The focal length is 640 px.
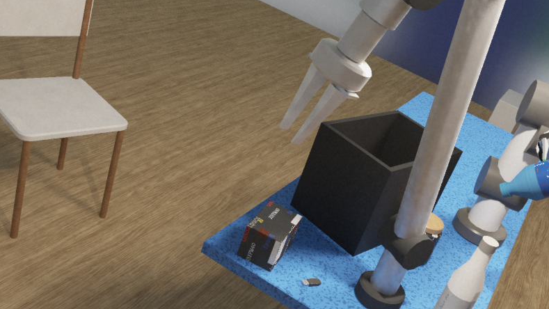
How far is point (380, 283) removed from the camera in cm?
123.0

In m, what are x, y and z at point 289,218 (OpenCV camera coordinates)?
(0.029, 0.128, 1.295)

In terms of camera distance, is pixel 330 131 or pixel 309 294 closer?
pixel 309 294

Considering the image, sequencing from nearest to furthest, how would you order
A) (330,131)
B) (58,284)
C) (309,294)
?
(309,294) → (330,131) → (58,284)

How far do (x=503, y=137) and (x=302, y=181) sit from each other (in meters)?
1.198

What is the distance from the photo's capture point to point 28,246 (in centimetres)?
244.7

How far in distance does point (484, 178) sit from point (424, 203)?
1.558 ft

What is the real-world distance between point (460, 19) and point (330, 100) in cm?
27.4

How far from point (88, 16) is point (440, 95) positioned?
1936 mm

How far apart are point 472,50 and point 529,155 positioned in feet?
1.965

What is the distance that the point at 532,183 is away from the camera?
119.0 centimetres

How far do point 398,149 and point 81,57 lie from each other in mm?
1602

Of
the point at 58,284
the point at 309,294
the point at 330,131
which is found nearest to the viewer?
the point at 309,294

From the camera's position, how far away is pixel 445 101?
1019 millimetres

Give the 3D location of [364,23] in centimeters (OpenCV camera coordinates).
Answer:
(11.3, -16.3, 80.2)

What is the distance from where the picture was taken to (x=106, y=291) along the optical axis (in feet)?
7.760

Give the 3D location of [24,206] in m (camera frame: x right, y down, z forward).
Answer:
(-1.020, 0.211, 2.643)

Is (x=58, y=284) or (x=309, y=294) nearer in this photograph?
(x=309, y=294)

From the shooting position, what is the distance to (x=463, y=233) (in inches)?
62.80

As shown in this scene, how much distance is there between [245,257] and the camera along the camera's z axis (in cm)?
125.5

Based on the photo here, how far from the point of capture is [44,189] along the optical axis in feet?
9.120

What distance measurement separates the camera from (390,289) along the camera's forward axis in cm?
123.0
